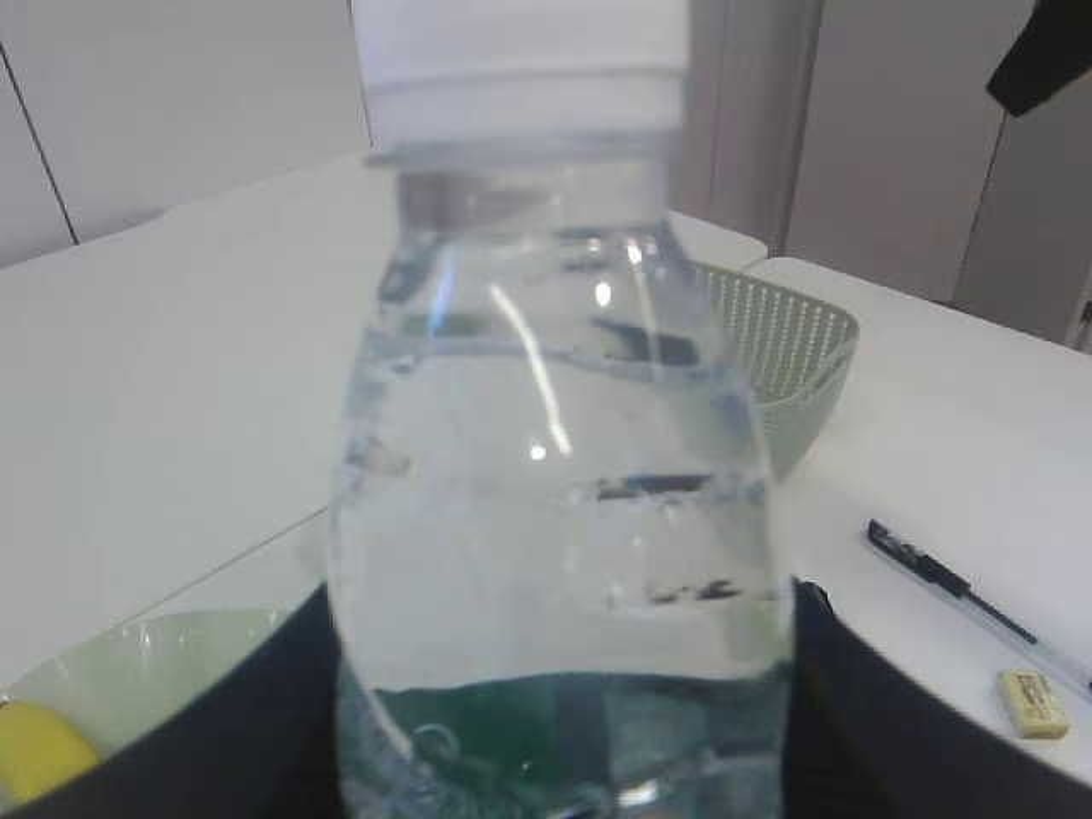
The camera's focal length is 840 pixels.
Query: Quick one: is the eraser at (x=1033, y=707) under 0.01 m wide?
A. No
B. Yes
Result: A
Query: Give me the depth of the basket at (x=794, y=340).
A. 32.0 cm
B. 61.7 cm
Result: B
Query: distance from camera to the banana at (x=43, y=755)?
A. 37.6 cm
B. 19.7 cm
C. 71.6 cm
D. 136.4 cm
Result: A
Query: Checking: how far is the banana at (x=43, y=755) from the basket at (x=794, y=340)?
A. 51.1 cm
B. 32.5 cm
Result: A
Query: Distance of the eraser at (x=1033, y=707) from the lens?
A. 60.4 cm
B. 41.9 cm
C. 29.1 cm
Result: B
